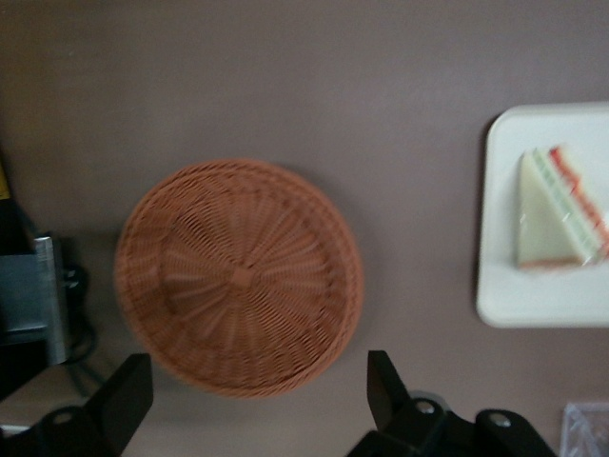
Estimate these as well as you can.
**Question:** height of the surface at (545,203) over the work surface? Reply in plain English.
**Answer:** Its height is 3.5 cm.

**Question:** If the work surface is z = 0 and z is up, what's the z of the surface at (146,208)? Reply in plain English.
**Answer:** Its height is 5.1 cm.

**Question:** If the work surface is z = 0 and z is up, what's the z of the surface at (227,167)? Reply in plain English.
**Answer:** It's 5.6 cm up.

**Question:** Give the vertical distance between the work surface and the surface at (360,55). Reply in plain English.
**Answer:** Its height is 0.0 cm.

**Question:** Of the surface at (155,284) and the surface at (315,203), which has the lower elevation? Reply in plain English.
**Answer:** The surface at (155,284) is lower.

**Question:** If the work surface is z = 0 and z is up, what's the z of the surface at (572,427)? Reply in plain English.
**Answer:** It's 0.0 cm up.

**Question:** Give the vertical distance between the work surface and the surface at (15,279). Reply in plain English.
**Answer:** It's 5.4 cm up.

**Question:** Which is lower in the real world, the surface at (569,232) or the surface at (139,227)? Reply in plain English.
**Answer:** The surface at (139,227) is lower.

